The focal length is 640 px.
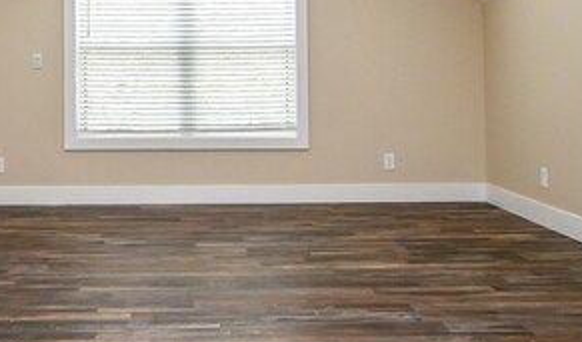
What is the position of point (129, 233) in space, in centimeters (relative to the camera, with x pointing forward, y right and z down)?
(432, -111, 42)

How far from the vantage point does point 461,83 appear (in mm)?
5634

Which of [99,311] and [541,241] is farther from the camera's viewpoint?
[541,241]

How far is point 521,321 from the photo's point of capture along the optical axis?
2.96 m

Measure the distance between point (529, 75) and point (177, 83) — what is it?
2.69m

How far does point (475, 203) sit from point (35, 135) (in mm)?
3691

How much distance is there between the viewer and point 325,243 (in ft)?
13.8

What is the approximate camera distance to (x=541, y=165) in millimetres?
4925

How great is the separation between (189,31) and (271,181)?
1.44 m

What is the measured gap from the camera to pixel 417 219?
497 cm

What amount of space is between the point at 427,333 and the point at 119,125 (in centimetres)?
333

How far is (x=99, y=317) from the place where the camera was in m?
2.76

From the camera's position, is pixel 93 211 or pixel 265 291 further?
pixel 93 211

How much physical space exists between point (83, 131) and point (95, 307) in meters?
2.63

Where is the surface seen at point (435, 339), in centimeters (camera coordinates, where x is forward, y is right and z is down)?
(271, 54, 64)

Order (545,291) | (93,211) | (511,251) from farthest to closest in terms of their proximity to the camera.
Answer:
(93,211) > (511,251) > (545,291)

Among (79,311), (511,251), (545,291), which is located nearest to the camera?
(79,311)

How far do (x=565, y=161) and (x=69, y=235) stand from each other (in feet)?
11.0

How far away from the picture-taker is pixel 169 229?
446 centimetres

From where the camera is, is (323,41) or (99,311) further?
(323,41)

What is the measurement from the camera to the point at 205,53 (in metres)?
5.31

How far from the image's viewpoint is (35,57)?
502cm

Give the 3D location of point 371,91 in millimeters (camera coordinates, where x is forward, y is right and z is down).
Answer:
(5497, 647, -683)
